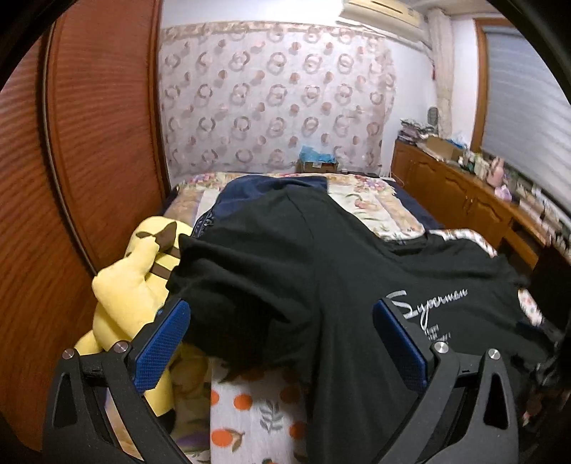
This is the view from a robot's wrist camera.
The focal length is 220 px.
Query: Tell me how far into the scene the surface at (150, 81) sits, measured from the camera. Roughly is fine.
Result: 71 cm
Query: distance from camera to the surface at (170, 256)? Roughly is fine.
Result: 45 cm
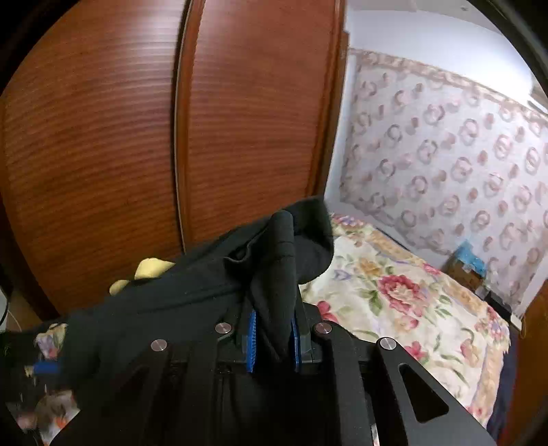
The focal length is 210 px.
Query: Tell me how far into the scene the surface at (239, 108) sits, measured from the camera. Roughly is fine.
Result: 65 cm
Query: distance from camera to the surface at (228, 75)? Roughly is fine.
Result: 55 cm
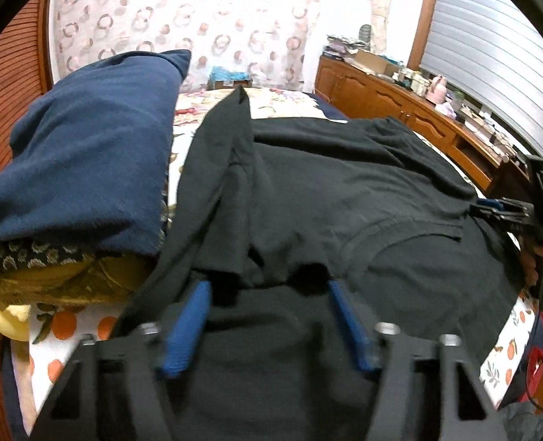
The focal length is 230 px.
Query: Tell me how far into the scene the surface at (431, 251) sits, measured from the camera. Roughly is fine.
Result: 18 cm
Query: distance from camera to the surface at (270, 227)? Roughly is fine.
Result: 16 cm
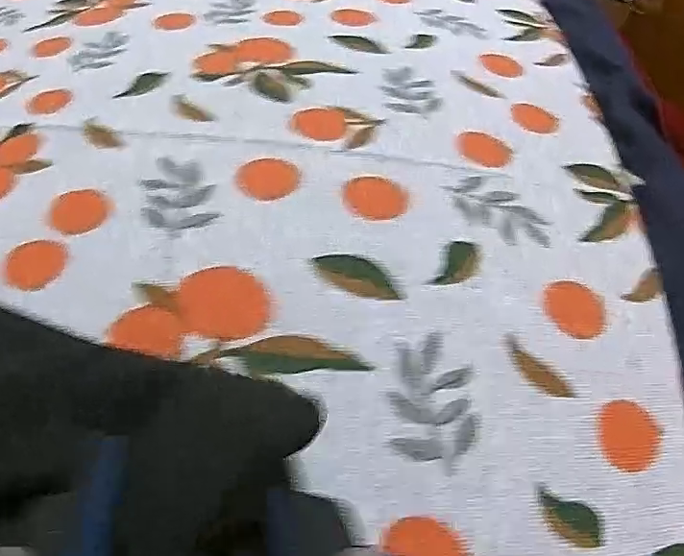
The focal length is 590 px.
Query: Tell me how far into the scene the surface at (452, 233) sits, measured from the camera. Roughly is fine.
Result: 16 cm
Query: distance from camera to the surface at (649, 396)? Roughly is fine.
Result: 13 cm
